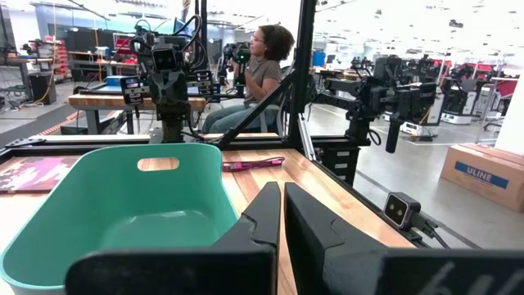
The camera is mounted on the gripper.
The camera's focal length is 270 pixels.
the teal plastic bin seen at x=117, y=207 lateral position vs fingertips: left 9.2 inches
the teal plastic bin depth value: 15.8 inches
